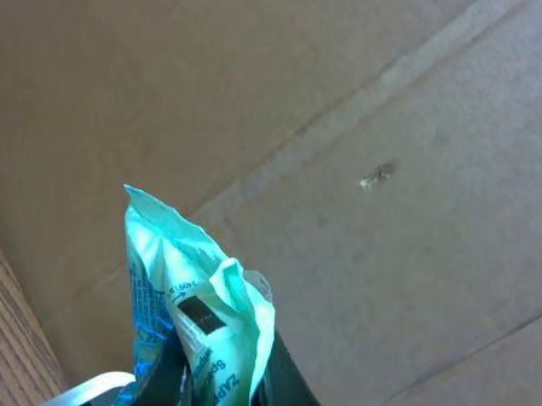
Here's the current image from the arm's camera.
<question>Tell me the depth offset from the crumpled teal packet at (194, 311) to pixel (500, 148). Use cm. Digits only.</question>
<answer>13.5</answer>
